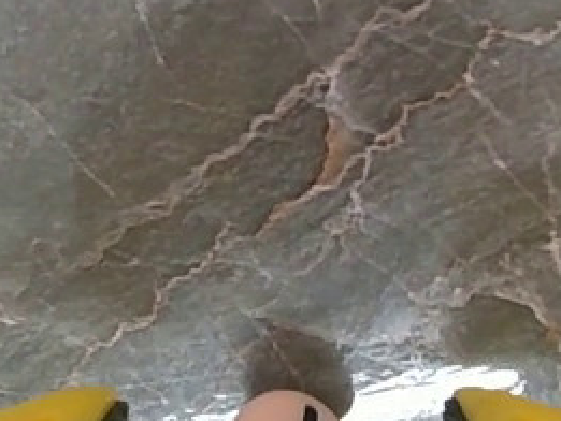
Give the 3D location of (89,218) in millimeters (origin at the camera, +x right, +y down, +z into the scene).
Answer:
(-23, 1, 102)

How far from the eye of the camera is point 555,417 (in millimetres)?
83

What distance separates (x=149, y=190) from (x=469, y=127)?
3.8cm

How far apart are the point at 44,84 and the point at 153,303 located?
0.030 m

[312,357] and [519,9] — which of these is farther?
[312,357]

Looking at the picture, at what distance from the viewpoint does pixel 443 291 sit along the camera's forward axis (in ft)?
0.333

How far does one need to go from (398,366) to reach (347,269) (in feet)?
0.048

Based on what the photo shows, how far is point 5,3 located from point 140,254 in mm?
34

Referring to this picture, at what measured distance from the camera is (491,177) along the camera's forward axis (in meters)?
0.095

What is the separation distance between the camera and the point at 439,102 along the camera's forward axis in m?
0.092

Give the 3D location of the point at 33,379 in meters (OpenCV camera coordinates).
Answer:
(-0.032, 0.022, 0.113)

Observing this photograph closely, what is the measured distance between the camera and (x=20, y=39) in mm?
93

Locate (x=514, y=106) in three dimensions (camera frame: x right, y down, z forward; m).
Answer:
(0.026, -0.011, 0.091)

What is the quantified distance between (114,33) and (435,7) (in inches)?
1.38

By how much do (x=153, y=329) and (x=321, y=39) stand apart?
0.043m

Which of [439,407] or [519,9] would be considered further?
[439,407]

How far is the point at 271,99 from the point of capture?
0.093 m

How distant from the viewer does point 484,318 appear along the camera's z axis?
102 mm

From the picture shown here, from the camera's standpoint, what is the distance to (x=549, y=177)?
94mm

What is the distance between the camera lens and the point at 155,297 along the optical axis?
0.106m
